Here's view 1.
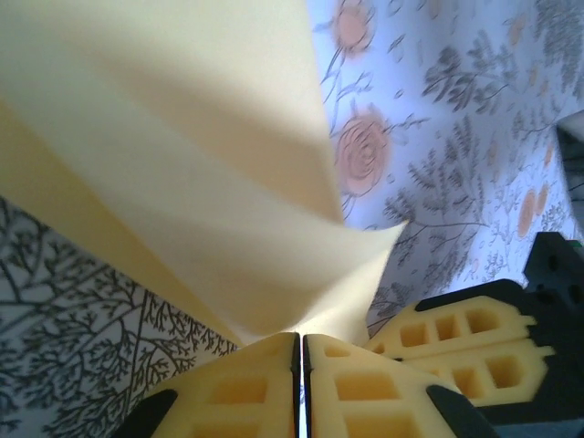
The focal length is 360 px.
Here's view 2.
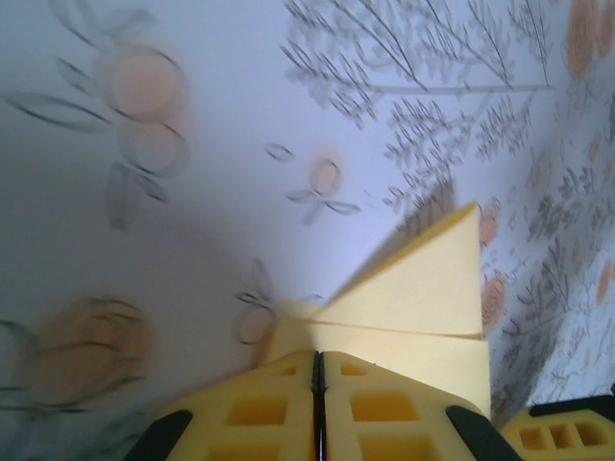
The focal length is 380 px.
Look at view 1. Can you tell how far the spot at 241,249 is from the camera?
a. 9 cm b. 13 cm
a
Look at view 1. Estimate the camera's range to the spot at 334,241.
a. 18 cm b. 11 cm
b
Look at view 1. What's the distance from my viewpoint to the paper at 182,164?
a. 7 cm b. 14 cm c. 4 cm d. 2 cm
a
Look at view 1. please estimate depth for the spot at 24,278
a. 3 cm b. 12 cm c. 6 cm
c
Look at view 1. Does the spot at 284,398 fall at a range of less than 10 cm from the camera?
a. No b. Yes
b
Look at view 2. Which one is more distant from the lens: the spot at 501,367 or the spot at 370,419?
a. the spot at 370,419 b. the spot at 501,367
b
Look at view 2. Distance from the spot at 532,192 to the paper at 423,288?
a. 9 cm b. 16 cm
a
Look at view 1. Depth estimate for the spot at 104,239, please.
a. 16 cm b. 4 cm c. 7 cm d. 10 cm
c
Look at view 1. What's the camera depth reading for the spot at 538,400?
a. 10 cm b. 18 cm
a
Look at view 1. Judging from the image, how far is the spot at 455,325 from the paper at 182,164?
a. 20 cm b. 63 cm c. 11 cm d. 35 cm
c
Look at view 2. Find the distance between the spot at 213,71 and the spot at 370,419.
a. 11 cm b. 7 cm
b
